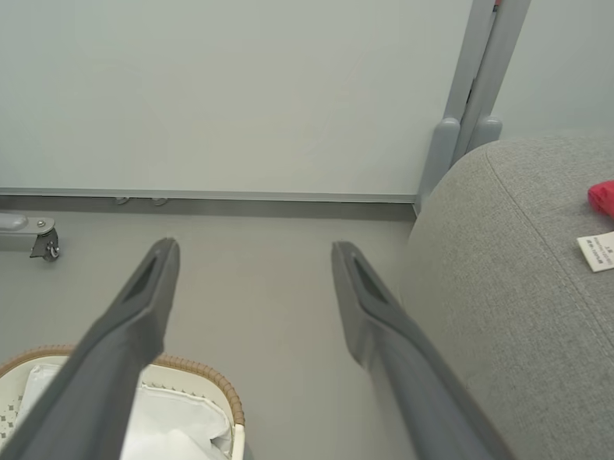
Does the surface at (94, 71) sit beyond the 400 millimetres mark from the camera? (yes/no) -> Yes.
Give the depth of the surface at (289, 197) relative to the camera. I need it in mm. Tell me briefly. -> 768 millimetres from the camera.
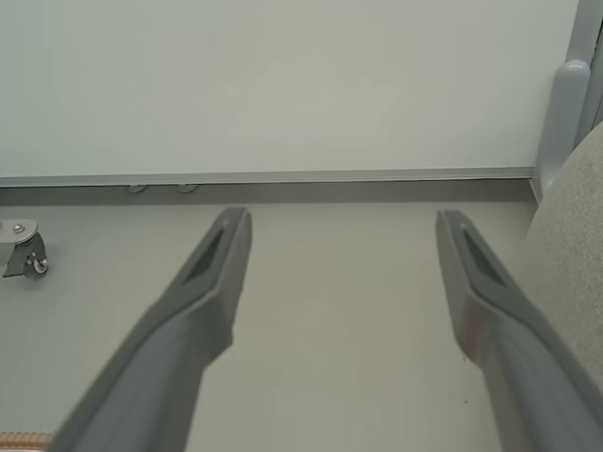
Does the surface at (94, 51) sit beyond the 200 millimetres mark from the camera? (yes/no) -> Yes.
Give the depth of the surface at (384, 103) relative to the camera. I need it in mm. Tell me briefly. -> 581 millimetres from the camera.
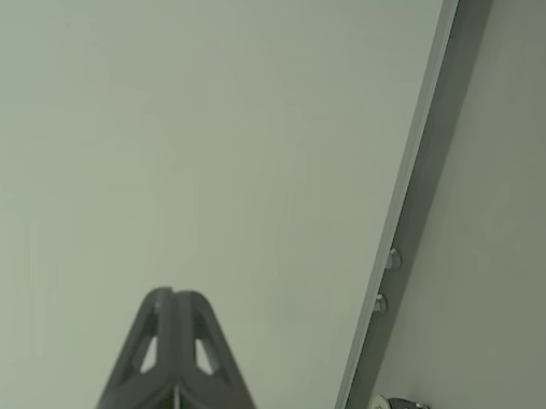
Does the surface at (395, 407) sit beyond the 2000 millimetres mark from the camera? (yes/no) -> No.
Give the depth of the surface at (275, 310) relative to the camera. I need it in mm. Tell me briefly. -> 849 millimetres from the camera.
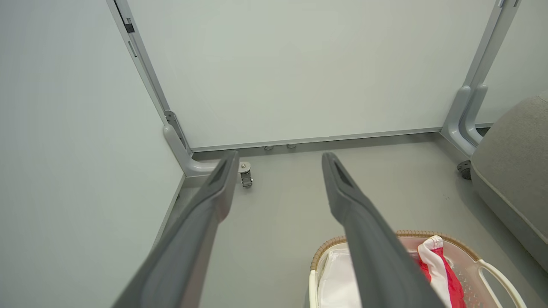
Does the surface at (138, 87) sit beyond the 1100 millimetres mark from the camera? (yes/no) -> No.
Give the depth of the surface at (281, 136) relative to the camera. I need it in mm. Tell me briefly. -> 743 millimetres from the camera.
